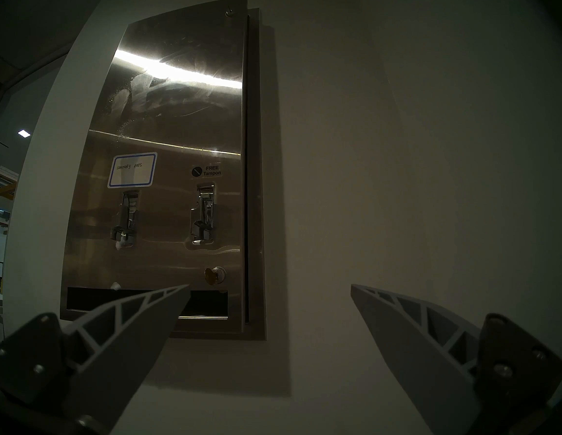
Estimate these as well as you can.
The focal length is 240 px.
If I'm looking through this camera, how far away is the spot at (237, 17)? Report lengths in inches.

17.1

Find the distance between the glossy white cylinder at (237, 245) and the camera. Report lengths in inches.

not in the image

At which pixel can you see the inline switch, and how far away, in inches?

no inline switch visible

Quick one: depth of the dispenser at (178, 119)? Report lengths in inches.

14.6

